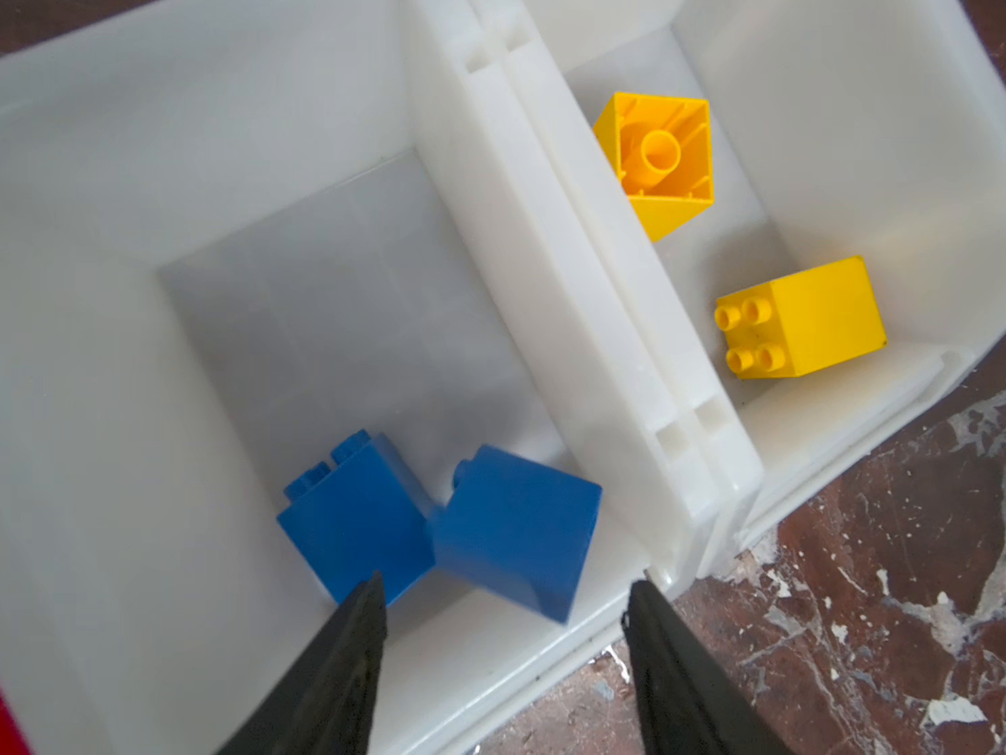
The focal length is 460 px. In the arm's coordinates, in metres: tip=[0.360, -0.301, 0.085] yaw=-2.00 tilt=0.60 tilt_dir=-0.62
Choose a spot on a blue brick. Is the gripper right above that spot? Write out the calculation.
Blue brick: pixel (515, 525)
Where the gripper would land: (491, 577)
Offset right in the image ≈ 0.007 m
Offset up in the image ≈ 0.011 m
Image right, in the arm's axes = (cos(yaw), sin(yaw)) = (cos(-2.00), sin(-2.00)) = (-0.416, -0.909)
Image up, in the arm's axes = (-sin(yaw), cos(yaw)) = (0.909, -0.416)
Move = offset right · image right + offset up · image up = 0.007 · (-0.416, -0.909) + 0.011 · (0.909, -0.416) = (0.007, -0.011) m
Target = tip + move = (0.360, -0.301) + (0.007, -0.011) = (0.367, -0.312) m
Length of the move = √(0.007² + (-0.011)²) = 0.013 m
Lined up (within 0.02 m)? 0.013 < 0.02, so yes
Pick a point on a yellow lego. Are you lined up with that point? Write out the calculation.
Yellow lego: pixel (802, 322)
Where the gripper would land: (491, 577)
Offset right in the image ≈ 0.108 m
Offset up in the image ≈ 0.066 m
Image right, in the arm's axes = (cos(yaw), sin(yaw)) = (cos(-2.00), sin(-2.00)) = (-0.416, -0.909)
Image up, in the arm's axes = (-sin(yaw), cos(yaw)) = (0.909, -0.416)
Move = offset right · image right + offset up · image up = 0.108 · (-0.416, -0.909) + 0.066 · (0.909, -0.416) = (0.015, -0.126) m
Target = tip + move = (0.360, -0.301) + (0.015, -0.126) = (0.375, -0.427) m
Length of the move = √(0.015² + (-0.126)²) = 0.127 m
Lined up (within 0.02 m)? 0.127 ≥ 0.02, so no
